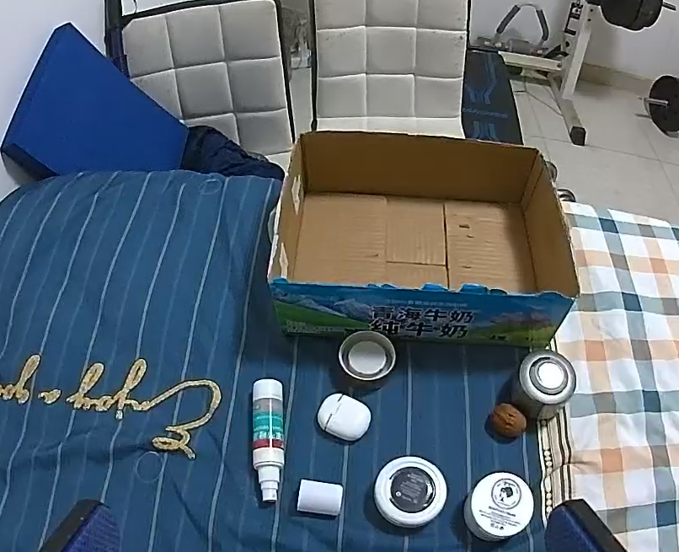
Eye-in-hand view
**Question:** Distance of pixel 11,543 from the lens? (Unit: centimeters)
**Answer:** 42 cm

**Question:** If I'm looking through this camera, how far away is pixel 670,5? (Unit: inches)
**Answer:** 62 in

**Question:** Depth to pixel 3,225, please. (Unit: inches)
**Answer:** 25 in

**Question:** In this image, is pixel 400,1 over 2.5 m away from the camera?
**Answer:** No

